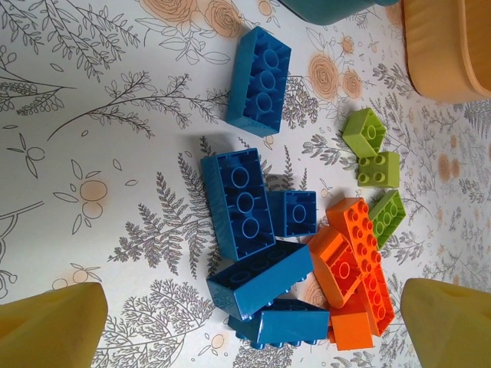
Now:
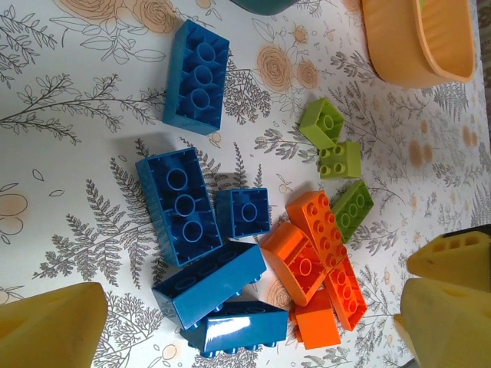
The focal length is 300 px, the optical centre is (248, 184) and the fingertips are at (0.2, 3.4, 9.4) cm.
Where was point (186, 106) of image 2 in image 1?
[250, 108]
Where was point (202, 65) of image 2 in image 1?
[267, 70]
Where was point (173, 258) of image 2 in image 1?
[230, 252]
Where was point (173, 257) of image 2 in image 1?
[228, 252]
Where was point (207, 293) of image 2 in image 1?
[262, 288]
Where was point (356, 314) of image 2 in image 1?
[383, 321]
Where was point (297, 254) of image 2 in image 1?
[338, 257]
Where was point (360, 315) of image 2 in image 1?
[387, 322]
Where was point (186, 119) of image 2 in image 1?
[250, 120]
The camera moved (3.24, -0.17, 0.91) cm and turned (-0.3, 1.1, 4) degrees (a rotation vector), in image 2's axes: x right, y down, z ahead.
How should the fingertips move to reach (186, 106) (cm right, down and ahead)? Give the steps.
In image 1: (250, 108)
Lens distortion: small
Without the rotation = (250, 108) rotated by (0.3, -1.1, -4) degrees = (239, 107)
Shift in x = 239 - 186 = 53 px
Pixels from centre = 239 - 248 = -9 px
Depth = (focal length × move right - pixels from centre × move ahead) / shift = (300 × 3.24 - (-9) × 0.91) / 53 = (972 - (-8.19)) / 53 = 980.19 / 53 = 18.5 cm
Right of the camera = (x - centre x) × depth / focal length = (186 - 248) × 18.5 / 300 = -3.8 cm
Down from the camera = (y - centre y) × depth / focal length = (106 - 184) × 18.5 / 300 = -4.8 cm
From the fingertips = (right, down, depth) - fingertips = (-3.8, -4.8, 18.5) - (0.2, 3.4, 9.4) = (-4.0, -8.2, 9.1) cm
Between the fingers? no
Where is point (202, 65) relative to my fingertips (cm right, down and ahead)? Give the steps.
In image 1: (267, 70)
Lens distortion: small
Without the rotation = (267, 70) rotated by (0.3, -1.1, -4) degrees = (253, 67)
Shift in x = 253 - 202 = 51 px
Pixels from centre = 253 - 248 = 5 px
Depth = (focal length × move right - pixels from centre × move ahead) / shift = (300 × 3.24 - 5 × 0.91) / 51 = (972 - 4.55) / 51 = 967.45 / 51 = 19.0 cm
Right of the camera = (x - centre x) × depth / focal length = (202 - 248) × 19.0 / 300 = -2.9 cm
Down from the camera = (y - centre y) × depth / focal length = (65 - 184) × 19.0 / 300 = -7.5 cm
From the fingertips = (right, down, depth) - fingertips = (-2.9, -7.5, 19.0) - (0.2, 3.4, 9.4) = (-3.1, -10.9, 9.6) cm
Between the fingers? no
